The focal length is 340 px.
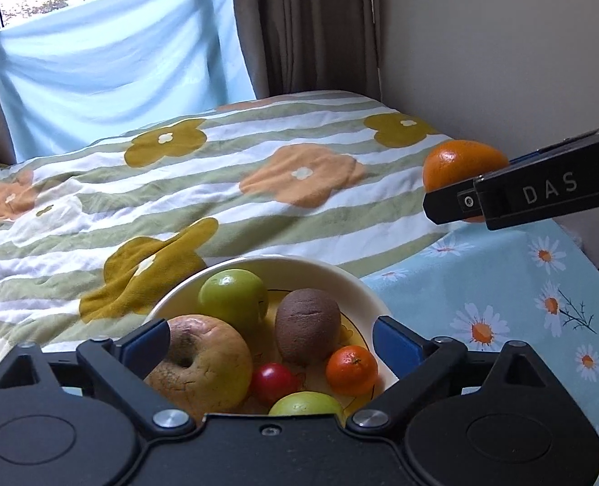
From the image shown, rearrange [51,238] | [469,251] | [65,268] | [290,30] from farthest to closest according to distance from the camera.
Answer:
[290,30] → [51,238] → [65,268] → [469,251]

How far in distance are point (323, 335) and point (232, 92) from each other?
1421 mm

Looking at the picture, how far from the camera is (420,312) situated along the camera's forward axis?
0.284m

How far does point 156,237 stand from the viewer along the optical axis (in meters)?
0.660

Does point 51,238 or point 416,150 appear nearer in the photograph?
point 51,238

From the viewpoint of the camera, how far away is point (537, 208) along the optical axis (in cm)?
9.2

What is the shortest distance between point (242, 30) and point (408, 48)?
0.646 metres

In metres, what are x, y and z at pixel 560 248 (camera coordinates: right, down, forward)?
(0.312, 0.006, 0.314)

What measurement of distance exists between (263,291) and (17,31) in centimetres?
153.7

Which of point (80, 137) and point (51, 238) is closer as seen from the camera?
point (51, 238)

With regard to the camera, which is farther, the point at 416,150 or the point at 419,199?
the point at 416,150

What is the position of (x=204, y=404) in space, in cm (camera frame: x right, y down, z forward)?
(-5.5, 9.7, 18.0)

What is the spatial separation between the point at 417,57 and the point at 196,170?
886mm

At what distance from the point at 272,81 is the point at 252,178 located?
76.4 cm

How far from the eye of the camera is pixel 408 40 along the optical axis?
3.443 ft

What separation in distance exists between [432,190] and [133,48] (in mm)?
1416

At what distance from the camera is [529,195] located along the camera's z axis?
92 mm

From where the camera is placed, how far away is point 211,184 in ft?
2.578

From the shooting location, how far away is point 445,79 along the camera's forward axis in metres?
0.968

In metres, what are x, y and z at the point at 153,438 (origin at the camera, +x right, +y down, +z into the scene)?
(-0.028, 0.039, 0.055)

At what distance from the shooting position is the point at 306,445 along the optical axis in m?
0.056

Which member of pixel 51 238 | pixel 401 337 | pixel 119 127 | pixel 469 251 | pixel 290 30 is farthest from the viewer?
pixel 119 127

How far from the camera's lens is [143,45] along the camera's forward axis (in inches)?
43.81
